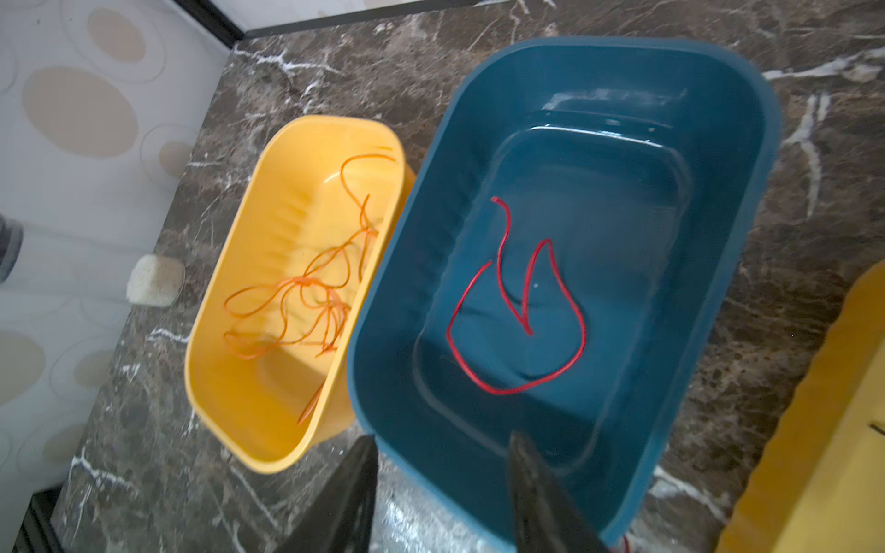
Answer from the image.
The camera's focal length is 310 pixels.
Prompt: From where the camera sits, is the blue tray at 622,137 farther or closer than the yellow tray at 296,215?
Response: closer

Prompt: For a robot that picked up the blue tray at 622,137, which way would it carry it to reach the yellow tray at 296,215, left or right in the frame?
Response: left

